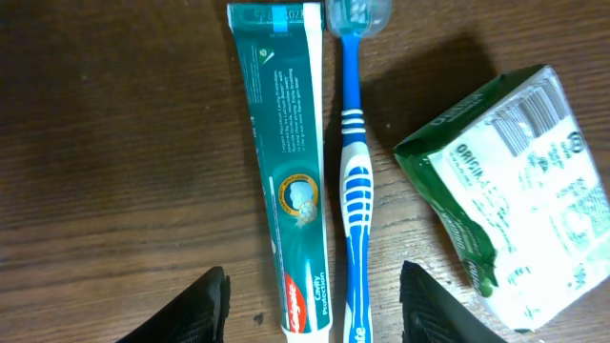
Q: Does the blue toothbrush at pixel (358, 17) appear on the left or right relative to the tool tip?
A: right
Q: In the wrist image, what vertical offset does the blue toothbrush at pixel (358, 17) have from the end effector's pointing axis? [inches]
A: up: 3.0 inches
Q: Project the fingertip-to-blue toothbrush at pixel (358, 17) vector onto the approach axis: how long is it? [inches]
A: approximately 2.0 inches
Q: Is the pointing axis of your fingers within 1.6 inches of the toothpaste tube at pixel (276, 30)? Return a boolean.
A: false
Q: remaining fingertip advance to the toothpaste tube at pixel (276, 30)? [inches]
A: approximately 1.9 inches
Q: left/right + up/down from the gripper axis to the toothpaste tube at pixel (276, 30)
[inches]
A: left: 0.4 inches, up: 2.8 inches
